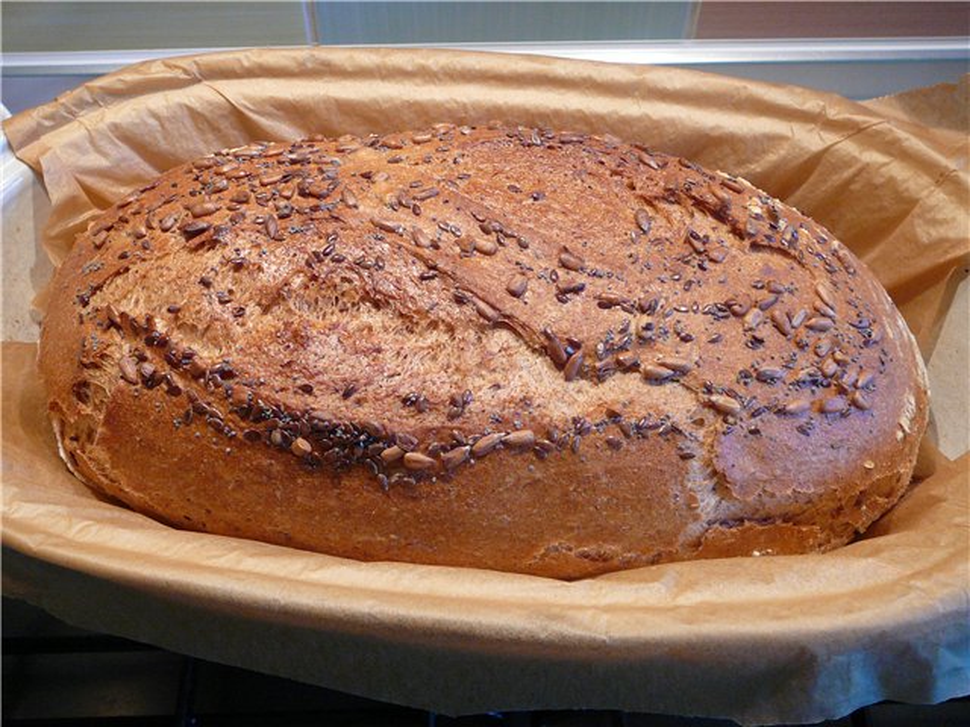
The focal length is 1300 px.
How far is the golden brown crust @ 484,355 away from the spot at 261,427?
[A] 8 centimetres
[B] 12 centimetres
-> A
The golden brown crust @ 484,355: less than 70 centimetres from camera?
[A] No
[B] Yes
-> B
How far does the camera sit from the spot at 261,427?
[A] 44 centimetres
[B] 103 centimetres
[C] 158 centimetres
[D] 67 centimetres
-> A
